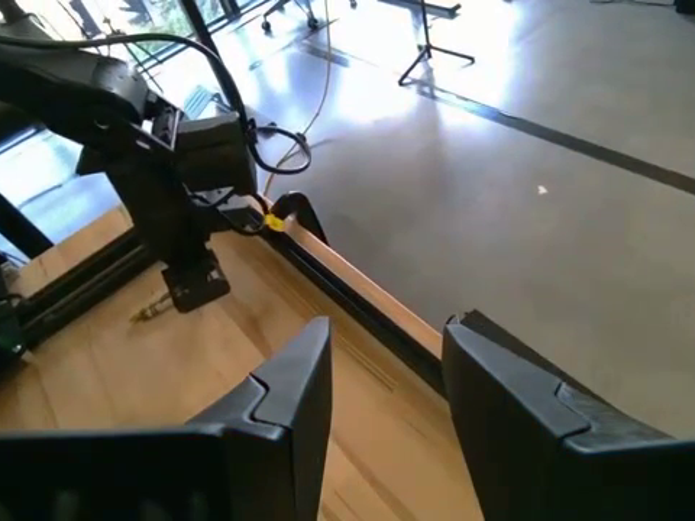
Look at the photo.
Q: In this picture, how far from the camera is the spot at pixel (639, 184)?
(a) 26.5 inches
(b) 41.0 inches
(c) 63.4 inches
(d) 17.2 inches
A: c
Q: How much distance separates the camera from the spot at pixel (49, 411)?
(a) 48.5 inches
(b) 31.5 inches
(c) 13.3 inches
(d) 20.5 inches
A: d
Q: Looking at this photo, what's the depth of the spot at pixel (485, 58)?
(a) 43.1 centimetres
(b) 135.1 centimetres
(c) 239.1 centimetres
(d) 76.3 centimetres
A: c
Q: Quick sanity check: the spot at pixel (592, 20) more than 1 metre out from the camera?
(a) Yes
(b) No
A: a
